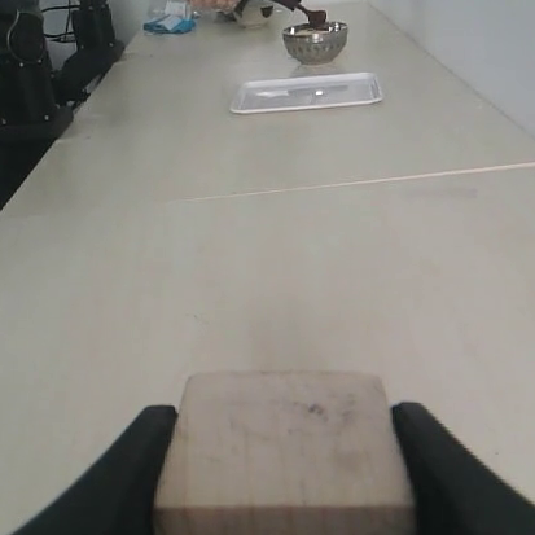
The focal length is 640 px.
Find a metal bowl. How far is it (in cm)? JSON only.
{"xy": [316, 40], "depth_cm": 130.1}
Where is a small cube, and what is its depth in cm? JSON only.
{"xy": [284, 468], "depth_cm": 9.4}
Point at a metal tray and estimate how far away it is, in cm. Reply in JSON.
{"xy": [305, 92], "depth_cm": 115.5}
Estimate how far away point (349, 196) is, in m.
0.759
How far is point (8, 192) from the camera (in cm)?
122.9
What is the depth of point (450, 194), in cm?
73.5
